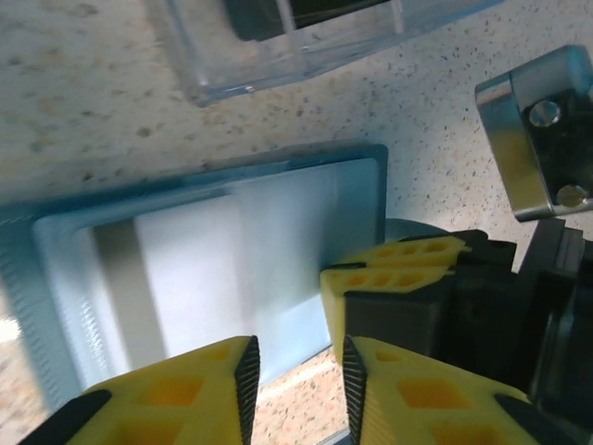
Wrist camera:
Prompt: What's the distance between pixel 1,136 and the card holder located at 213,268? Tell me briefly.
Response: Looks like 7.6 cm.

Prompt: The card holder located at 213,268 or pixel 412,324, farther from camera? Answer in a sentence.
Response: The farther one is the card holder located at 213,268.

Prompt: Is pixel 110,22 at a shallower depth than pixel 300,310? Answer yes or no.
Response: yes

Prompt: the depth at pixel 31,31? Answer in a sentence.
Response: Its depth is about 9.8 cm.

